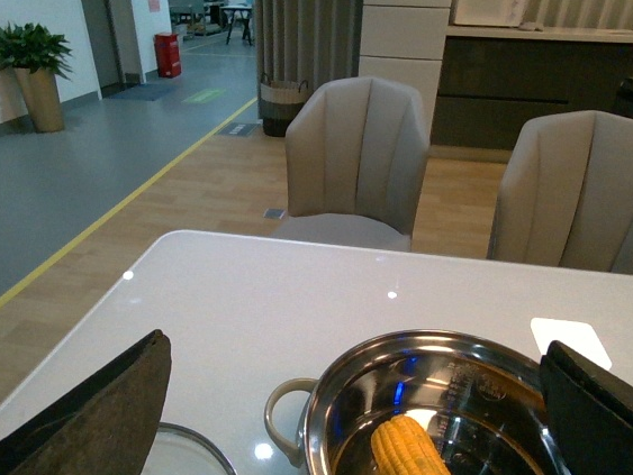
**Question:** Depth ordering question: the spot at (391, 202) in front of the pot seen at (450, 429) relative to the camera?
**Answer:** no

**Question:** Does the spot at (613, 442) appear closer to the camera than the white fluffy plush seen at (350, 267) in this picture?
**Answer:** This photo doesn't show any white fluffy plush.

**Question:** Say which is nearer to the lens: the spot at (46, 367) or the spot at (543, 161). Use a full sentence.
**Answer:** Looking at the spot at (46, 367) and the spot at (543, 161), what sits nearer the lens is the spot at (46, 367).

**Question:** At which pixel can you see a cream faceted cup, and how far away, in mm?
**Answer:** There isn't a cream faceted cup in this view.

